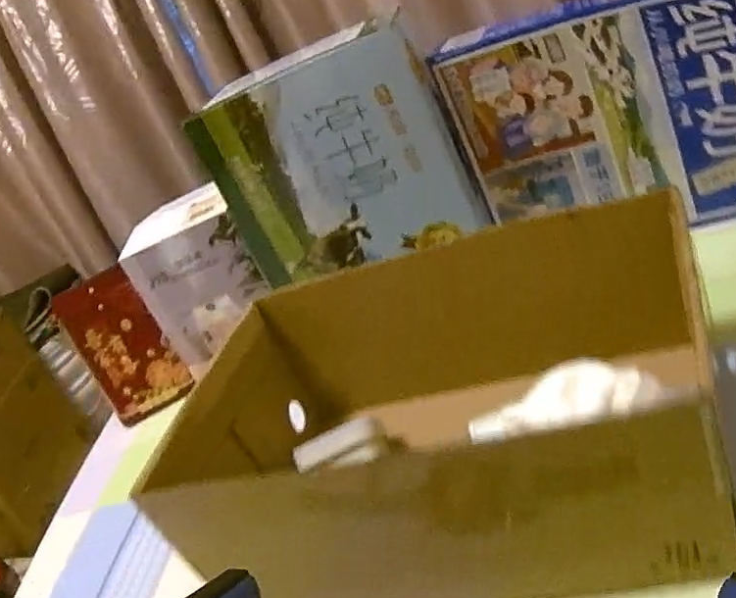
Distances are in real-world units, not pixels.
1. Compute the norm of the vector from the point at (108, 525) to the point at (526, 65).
0.570 m
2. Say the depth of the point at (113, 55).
It's roughly 1.566 m from the lens.
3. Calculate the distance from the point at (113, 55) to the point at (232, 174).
Roughly 1.132 m in a straight line.
